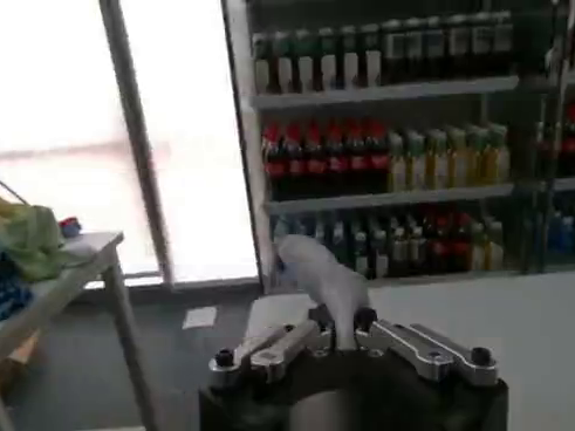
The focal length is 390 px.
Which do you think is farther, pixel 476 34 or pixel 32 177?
pixel 32 177

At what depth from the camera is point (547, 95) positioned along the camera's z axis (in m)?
1.108

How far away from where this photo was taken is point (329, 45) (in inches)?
49.62

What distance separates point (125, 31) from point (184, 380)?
5.194ft

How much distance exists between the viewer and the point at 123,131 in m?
1.993

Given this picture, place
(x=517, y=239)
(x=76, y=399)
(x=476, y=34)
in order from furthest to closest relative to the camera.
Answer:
(x=76, y=399), (x=517, y=239), (x=476, y=34)

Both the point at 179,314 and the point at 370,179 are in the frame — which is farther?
the point at 179,314

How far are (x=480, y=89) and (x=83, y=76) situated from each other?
1774 mm

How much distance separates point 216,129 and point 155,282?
3.077ft

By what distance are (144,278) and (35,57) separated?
121.0cm

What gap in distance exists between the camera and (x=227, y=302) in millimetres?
2192

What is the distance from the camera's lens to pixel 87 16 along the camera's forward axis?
1.842 metres

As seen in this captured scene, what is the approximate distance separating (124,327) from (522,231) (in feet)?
4.353

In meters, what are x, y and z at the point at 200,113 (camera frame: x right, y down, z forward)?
(-0.417, -0.499, 1.927)

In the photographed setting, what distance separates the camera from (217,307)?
7.158 ft

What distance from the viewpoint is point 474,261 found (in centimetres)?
138.7

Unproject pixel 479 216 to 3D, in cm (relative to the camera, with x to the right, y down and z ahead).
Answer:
(74.9, 0.2, 144.9)

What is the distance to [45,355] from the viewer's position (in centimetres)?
194.7

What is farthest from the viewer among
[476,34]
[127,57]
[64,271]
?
[127,57]

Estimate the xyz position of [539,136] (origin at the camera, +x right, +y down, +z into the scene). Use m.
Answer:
(0.802, -0.252, 1.167)

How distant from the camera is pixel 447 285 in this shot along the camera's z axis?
2.045 feet

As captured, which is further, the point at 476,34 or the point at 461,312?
the point at 476,34

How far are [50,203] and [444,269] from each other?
78.81 inches
